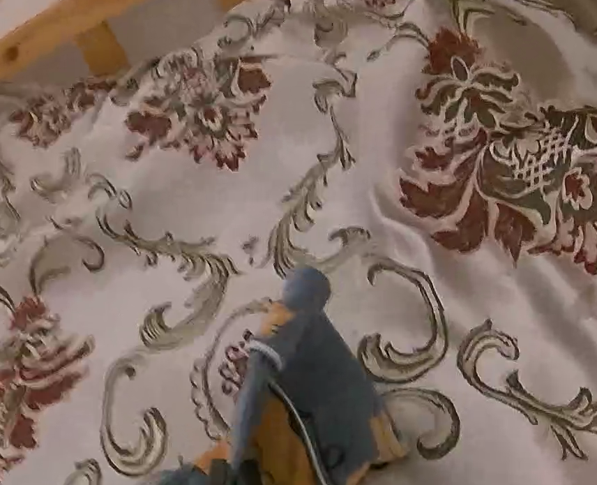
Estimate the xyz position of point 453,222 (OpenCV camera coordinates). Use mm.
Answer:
(77, -12, 253)

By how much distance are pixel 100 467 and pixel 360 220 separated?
19.1 cm

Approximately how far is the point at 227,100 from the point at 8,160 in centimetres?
27.7

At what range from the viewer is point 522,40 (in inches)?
11.89

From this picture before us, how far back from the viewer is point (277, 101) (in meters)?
0.376

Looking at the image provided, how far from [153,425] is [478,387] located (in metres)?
0.154

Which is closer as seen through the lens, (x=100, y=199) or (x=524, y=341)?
(x=524, y=341)

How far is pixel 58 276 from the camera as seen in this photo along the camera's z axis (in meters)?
0.372

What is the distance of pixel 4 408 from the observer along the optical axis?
0.289 meters

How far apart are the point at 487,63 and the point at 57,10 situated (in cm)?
53.1

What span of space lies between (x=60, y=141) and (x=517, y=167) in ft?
1.461

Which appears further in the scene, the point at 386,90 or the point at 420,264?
the point at 386,90

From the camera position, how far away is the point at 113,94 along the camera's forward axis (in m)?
0.521

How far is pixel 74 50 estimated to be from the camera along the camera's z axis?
1.973ft

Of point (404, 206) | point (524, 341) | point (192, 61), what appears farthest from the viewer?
point (192, 61)

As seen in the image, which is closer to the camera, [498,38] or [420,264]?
[420,264]

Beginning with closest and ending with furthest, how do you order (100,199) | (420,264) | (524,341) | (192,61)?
(524,341), (420,264), (100,199), (192,61)

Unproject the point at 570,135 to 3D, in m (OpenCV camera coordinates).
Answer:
(0.134, -0.058, 0.230)

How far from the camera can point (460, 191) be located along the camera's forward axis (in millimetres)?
261

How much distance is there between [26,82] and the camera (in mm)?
604

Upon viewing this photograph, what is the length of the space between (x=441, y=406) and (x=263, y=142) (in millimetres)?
246

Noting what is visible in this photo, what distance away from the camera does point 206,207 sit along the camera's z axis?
374 millimetres

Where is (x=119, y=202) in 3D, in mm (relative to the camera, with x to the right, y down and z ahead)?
(-127, -32, 361)
